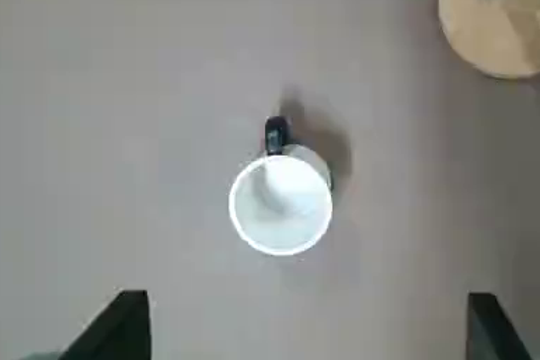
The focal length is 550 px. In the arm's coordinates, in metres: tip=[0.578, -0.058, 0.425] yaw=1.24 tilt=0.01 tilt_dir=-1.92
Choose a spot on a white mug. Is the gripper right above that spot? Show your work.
White mug: at (279, 196)
Where the gripper would land: (341, 121)
Gap right in the image: about -0.066 m
Gap up in the image: about -0.081 m
Image right, in the arm's axes = (cos(yaw), sin(yaw)) = (cos(1.24), sin(1.24)) = (0.325, 0.946)
Image up, in the arm's axes = (-sin(yaw), cos(yaw)) = (-0.946, 0.325)
Move = gap right * image right + gap up * image up = -0.066 * (0.325, 0.946) + (-0.081) * (-0.946, 0.325) = (0.055, -0.089) m
New position = tip + move = (0.578, -0.058) + (0.055, -0.089) = (0.633, -0.147) m
Distance to move = sqrt(0.055^2 + (-0.089)^2) = 0.105 m
Lined up (within 0.02 m)? 0.105 >= 0.02, so no
